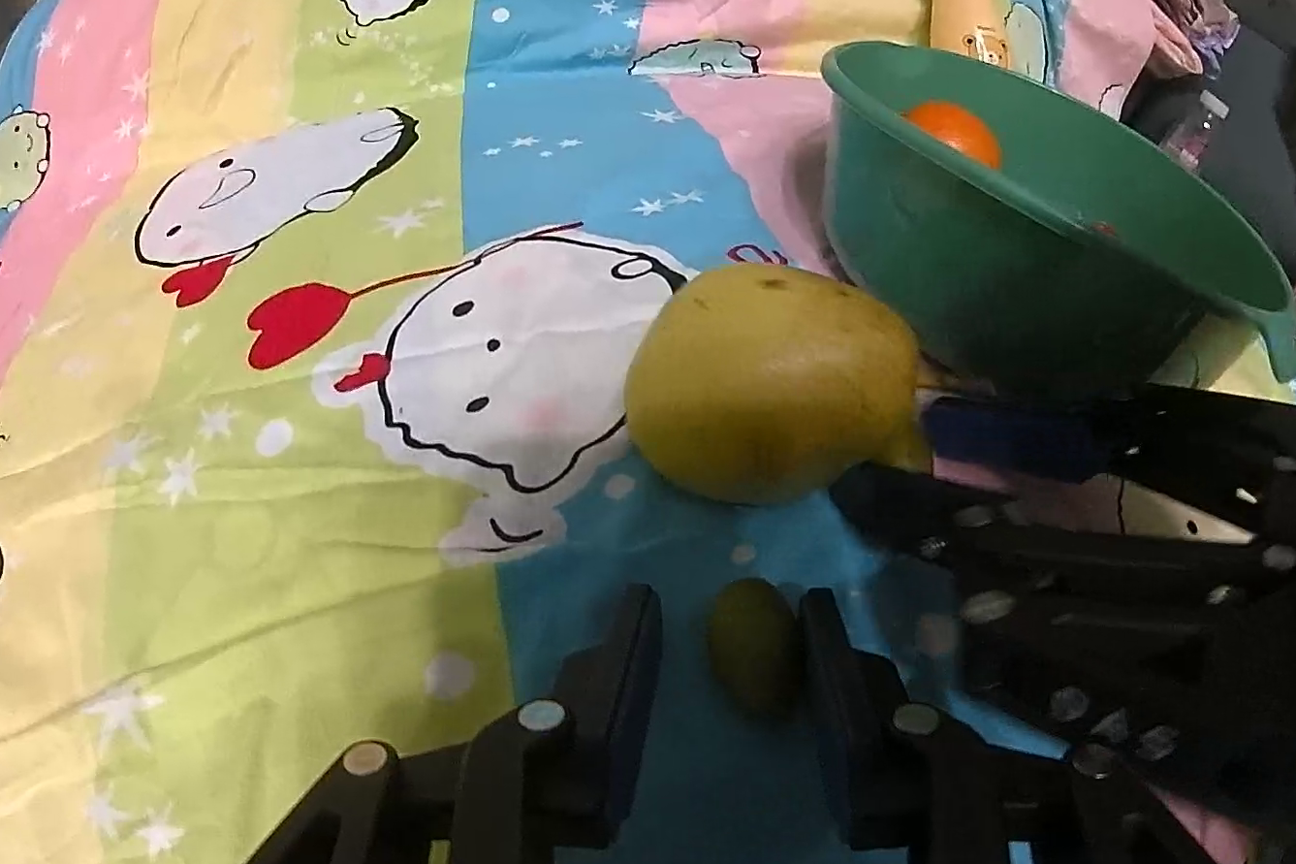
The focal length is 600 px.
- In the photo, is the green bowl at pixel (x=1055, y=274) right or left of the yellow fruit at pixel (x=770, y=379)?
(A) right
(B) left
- (A) right
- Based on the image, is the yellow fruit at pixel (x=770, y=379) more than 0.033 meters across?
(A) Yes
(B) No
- (A) Yes
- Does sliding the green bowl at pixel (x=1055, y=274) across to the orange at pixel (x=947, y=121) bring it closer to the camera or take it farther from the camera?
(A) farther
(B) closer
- (A) farther
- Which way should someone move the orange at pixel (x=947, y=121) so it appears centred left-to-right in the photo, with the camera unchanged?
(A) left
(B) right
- (A) left
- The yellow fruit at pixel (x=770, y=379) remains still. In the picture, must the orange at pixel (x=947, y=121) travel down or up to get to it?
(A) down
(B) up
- (A) down
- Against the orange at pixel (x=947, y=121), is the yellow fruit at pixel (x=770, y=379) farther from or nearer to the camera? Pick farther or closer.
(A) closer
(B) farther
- (A) closer
